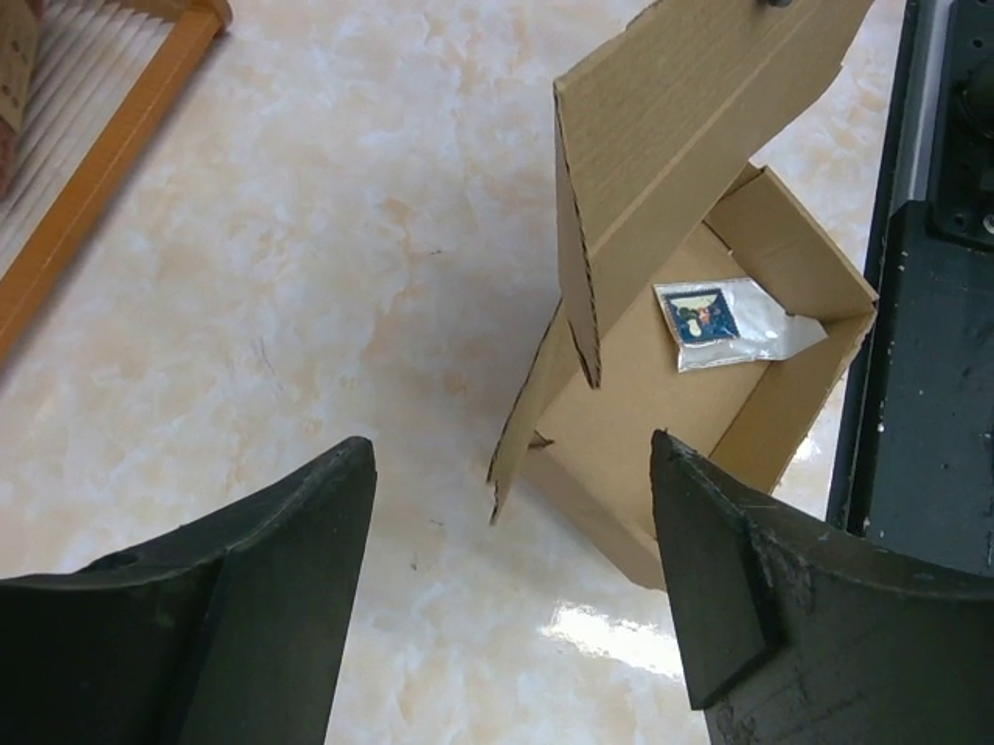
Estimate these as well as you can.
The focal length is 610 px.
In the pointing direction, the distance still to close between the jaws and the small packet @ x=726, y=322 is 15.1 cm.
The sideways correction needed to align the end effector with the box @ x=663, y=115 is 3.5 cm right.
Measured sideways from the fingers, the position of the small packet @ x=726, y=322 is 11.6 cm right.
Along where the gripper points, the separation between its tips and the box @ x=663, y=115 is 5.3 cm.
